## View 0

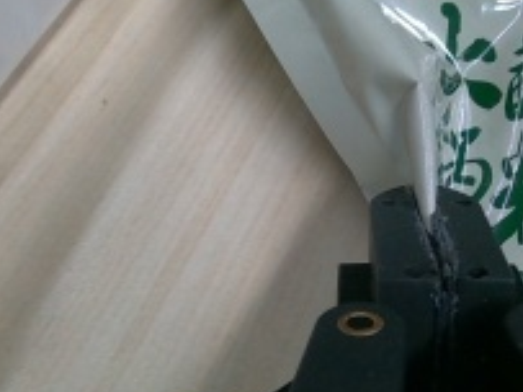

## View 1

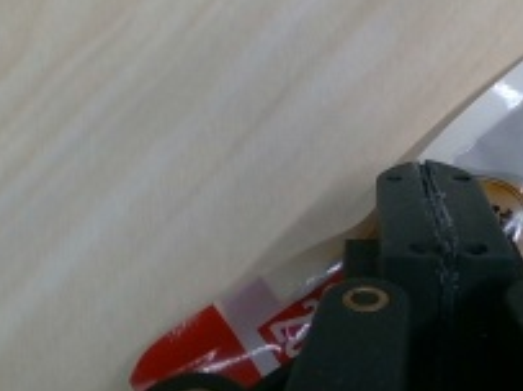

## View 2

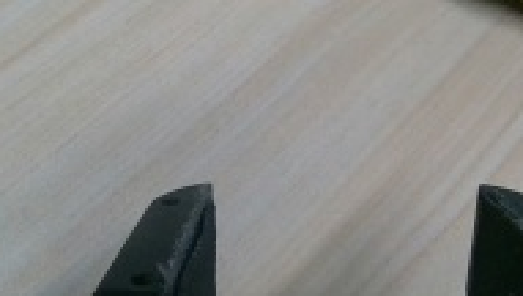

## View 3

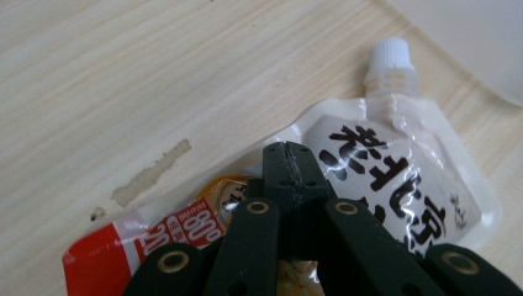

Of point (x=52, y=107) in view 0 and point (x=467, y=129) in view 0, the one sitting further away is point (x=52, y=107) in view 0.
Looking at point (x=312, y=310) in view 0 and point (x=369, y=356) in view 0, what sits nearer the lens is point (x=369, y=356) in view 0.
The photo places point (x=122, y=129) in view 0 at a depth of 12.9 centimetres.
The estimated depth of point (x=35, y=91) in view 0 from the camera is 13.3 centimetres.
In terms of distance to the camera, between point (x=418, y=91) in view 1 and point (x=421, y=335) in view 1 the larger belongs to point (x=418, y=91) in view 1.
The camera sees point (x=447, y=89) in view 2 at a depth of 17.0 centimetres.
